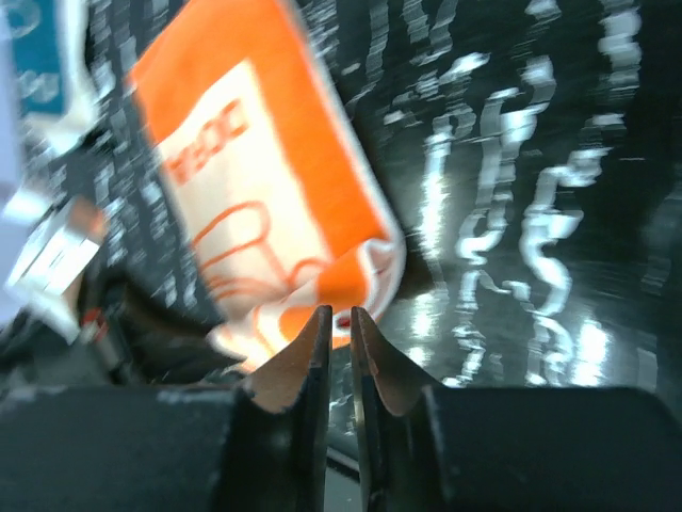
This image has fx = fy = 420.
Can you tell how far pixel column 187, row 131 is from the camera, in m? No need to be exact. 0.37 meters
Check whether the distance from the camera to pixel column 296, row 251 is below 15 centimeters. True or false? false
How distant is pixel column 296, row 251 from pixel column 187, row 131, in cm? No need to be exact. 16 centimeters
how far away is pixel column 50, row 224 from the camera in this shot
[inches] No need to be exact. 9 inches
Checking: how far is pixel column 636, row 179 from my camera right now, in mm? 214 millimeters
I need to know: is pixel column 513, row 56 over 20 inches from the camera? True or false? false
